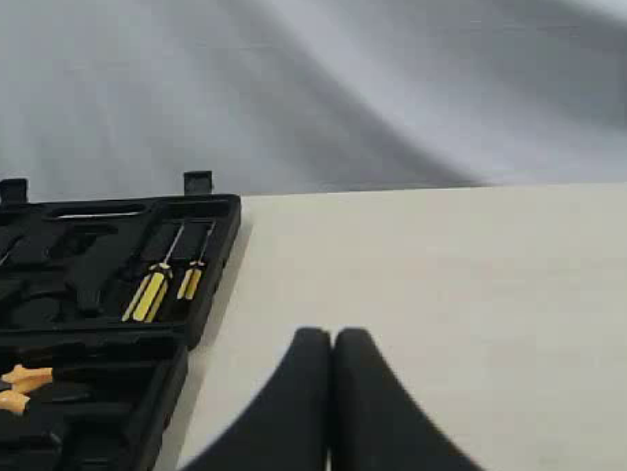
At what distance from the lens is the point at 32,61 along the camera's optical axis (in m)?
1.031

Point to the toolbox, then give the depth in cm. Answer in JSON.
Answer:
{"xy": [172, 372], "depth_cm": 43.8}

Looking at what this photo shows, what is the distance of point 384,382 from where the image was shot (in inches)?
3.77

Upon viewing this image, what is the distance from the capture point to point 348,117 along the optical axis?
1.013m

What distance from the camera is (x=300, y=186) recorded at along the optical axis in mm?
1088

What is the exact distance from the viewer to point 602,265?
0.544m

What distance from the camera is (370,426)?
0.083m

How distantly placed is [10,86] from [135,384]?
0.782 meters

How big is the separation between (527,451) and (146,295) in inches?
11.89

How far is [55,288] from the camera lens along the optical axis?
1.777 ft

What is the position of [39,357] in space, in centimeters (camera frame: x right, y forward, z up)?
(-18.9, 47.5, -8.4)

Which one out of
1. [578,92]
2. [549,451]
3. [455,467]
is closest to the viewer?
[455,467]

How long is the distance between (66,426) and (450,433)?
0.221 m

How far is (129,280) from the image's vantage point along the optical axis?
22.12 inches

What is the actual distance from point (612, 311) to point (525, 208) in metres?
0.173

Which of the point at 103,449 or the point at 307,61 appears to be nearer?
the point at 103,449

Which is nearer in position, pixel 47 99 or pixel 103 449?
pixel 103 449

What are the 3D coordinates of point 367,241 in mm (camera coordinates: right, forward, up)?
(49, 613, -6)
